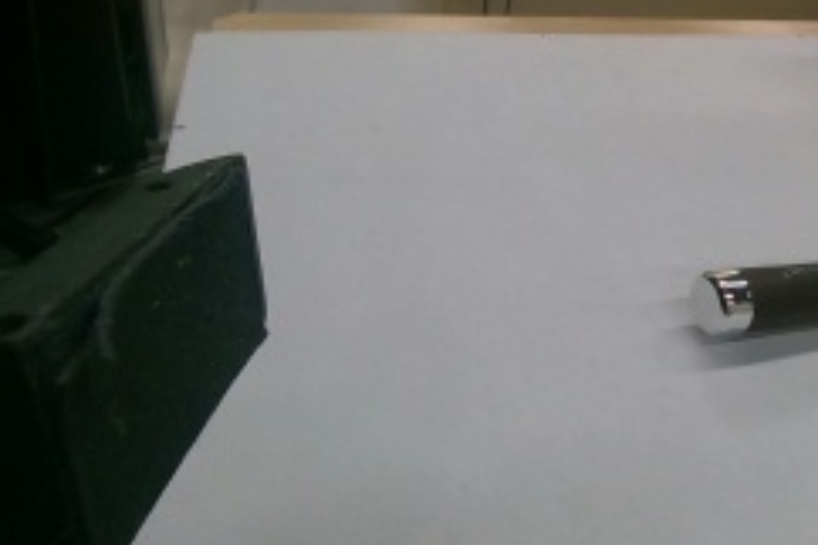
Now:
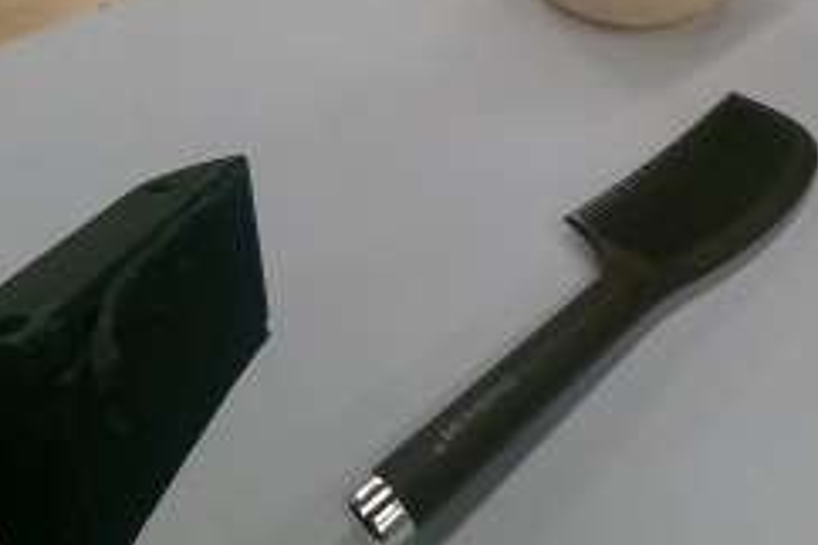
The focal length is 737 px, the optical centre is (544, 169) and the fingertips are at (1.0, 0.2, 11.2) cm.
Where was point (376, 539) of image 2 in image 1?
[722, 313]
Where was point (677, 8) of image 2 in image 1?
out of view
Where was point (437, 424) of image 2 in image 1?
[786, 267]
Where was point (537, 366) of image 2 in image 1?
out of view
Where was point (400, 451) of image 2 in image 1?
[755, 268]
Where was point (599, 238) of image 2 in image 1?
out of view
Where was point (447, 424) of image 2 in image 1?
[795, 268]
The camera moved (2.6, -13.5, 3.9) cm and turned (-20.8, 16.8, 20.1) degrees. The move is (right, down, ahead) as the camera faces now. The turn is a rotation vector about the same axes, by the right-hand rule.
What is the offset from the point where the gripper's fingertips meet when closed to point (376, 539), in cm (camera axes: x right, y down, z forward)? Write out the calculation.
In image 1: (722, 313)
Lens distortion: small
With the camera's turn undone = (722, 313) rotated by (20.8, -16.8, -20.1) degrees = (496, 15)
Disparity in y = 15 - 539 = -524 px
Pixels from centre = 15 - 169 = -154 px
Depth = (focal length * move down - pixels from centre * move ahead) / disparity = (737 * (-13.5) - (-154) * 3.9) / (-524) = (-9949.5 - (-600.6)) / (-524) = -9348.9 / (-524) = 17.8 cm
Right of the camera = (x - centre x) * depth / focal length = (376 - 544) * 17.8 / 737 = -4.1 cm
Down from the camera = (y - centre y) * depth / focal length = (539 - 169) * 17.8 / 737 = 8.9 cm
From the fingertips = (right, down, depth) - fingertips = (-4.1, 8.9, 17.8) - (1.0, 0.2, 11.2) = (-5.1, 8.7, 6.6) cm
Between the fingers? no
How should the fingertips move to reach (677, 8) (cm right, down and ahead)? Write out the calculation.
In image 1: out of view, so can't triangulate
Estimated depth ≈ 33.1 cm
Right of the camera = (x - centre x) * depth / focal length = (677 - 544) * 33.1 / 737 = 6.0 cm
Down from the camera = (y - centre y) * depth / focal length = (8 - 169) * 33.1 / 737 = -7.2 cm
From the fingertips = (right, down, depth) - fingertips = (6.0, -7.2, 33.1) - (1.0, 0.2, 11.2) = (5.0, -7.4, 21.9) cm
Between the fingers? no
